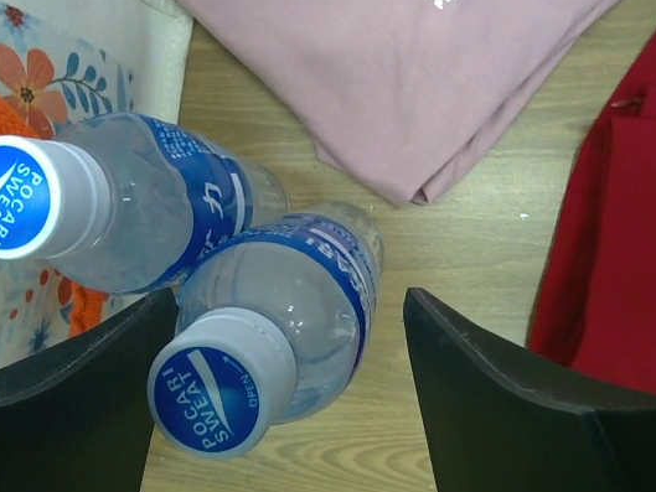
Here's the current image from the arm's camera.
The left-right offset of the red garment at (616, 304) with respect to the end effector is 0.17 m right.
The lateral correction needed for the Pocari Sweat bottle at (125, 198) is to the left.
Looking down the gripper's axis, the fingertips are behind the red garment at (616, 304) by 0.05 m.
